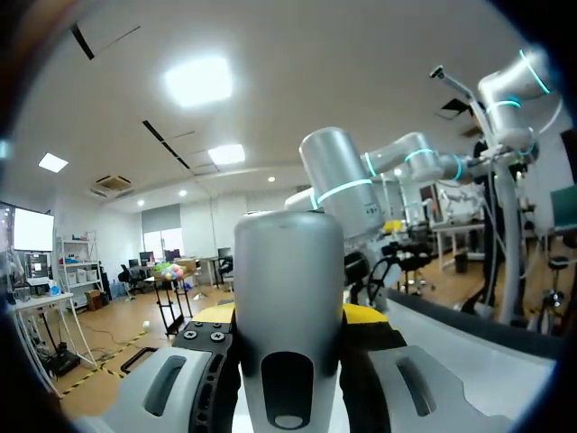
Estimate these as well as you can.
Out of the spot at pixel 204,271 and the spot at pixel 153,96, which one is the farther away? Answer in a sentence. That would be the spot at pixel 204,271.
Out of the spot at pixel 306,129 and the spot at pixel 248,121, which one is the farther away? Answer in a sentence. That would be the spot at pixel 306,129.
Out of the spot at pixel 196,187 and the spot at pixel 259,197, which one is the farther away? Answer in a sentence. That would be the spot at pixel 259,197.
